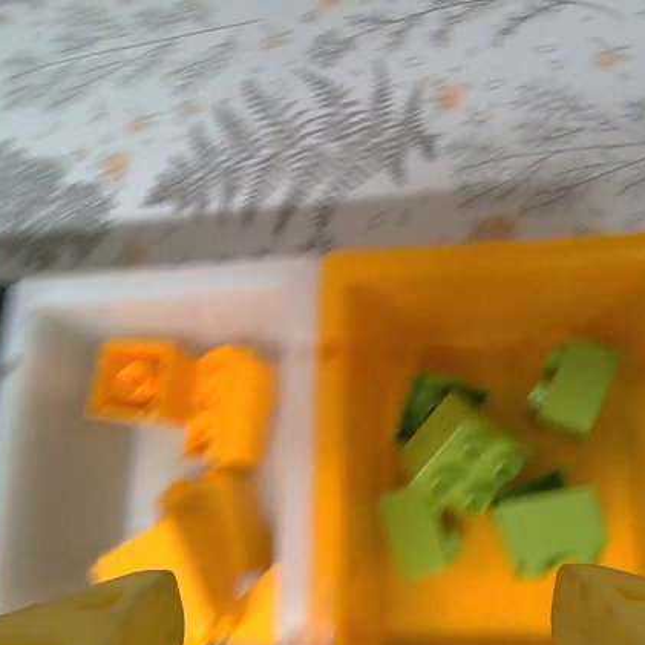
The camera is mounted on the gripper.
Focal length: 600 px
- fingers to the white bin @ (x=68, y=483) forward along the gripper's axis: 13 centimeters
- L/R offset from the jaws to the light green lego @ (x=550, y=527): 6 centimeters to the right
